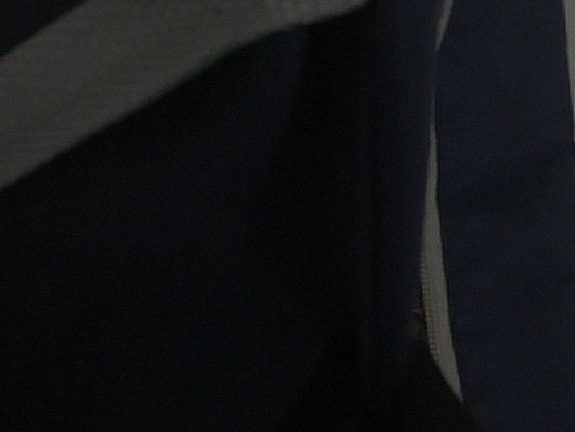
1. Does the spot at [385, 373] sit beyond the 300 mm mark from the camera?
no
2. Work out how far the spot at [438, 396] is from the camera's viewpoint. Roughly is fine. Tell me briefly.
The spot at [438, 396] sits 95 mm from the camera.
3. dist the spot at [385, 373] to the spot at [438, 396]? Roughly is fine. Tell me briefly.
The 3D distance between the spot at [385, 373] and the spot at [438, 396] comes to 10 mm.
